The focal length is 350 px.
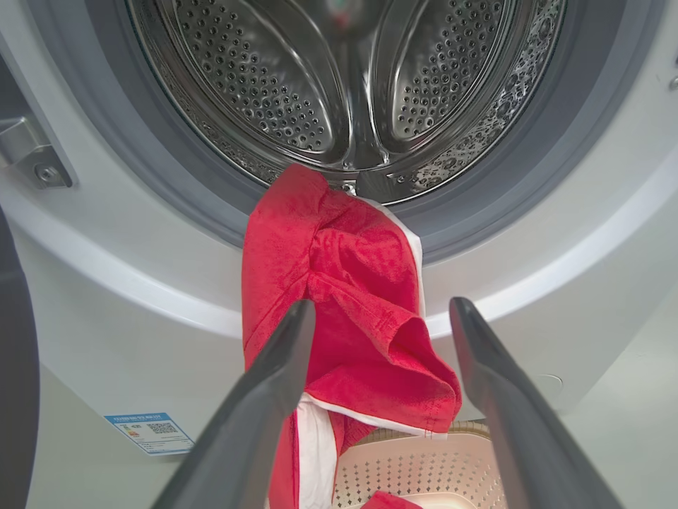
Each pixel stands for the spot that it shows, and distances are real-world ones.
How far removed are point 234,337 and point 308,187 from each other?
134 millimetres

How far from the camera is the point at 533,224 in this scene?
24.8 centimetres

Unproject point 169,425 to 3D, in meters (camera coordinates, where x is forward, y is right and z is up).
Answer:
(0.382, -0.176, -0.181)

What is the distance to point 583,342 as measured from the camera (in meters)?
0.325

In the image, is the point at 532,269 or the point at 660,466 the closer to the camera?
the point at 532,269

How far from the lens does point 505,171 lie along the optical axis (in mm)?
240

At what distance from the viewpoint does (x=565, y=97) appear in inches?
7.92

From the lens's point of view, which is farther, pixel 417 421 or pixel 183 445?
pixel 183 445

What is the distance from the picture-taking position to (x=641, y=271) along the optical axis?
0.261 metres

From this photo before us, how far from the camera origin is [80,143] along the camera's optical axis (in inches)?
7.89

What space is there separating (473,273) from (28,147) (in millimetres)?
297

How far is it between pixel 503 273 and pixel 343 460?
222 mm

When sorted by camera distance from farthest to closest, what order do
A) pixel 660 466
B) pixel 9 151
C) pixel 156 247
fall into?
pixel 660 466
pixel 156 247
pixel 9 151

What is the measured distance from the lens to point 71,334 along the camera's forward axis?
0.278 m

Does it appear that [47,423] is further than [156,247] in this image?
Yes

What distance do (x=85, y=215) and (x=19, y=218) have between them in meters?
0.032

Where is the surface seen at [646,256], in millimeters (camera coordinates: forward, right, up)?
(249, 248, -2)

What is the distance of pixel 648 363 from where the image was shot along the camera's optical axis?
0.490m

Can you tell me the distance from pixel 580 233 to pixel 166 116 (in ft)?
1.010

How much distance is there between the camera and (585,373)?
14.51 inches

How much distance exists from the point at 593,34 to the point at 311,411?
309mm

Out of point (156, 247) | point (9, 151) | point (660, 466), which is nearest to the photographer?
point (9, 151)

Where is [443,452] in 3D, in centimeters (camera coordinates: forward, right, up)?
(31.9, 10.0, -18.8)
